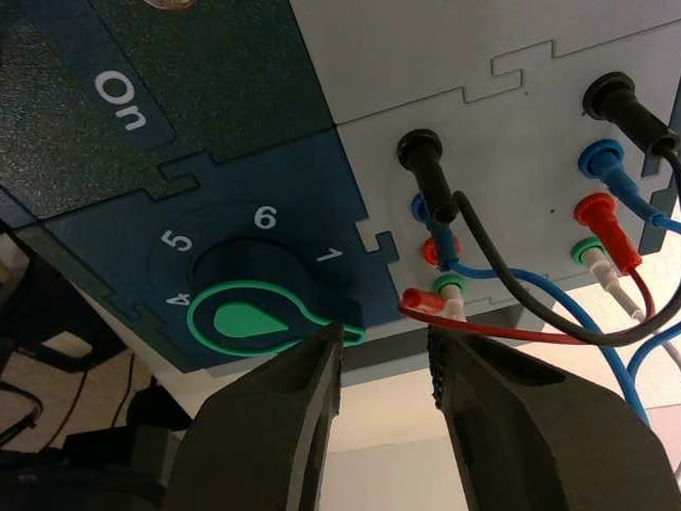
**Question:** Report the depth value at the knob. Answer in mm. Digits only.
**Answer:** 161

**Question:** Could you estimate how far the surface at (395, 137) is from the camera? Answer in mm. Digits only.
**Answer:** 138

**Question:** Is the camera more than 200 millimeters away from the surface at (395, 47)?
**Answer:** no

